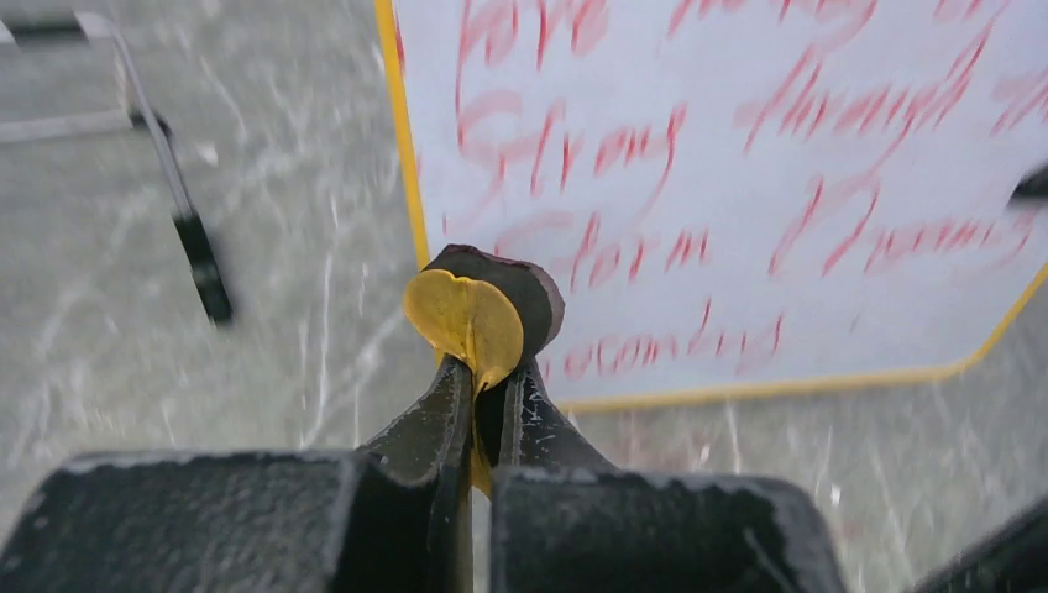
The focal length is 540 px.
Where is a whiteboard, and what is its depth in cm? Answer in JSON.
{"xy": [748, 161], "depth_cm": 23.8}
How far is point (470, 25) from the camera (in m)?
0.191
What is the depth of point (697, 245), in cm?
26.5
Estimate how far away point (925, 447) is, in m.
0.426
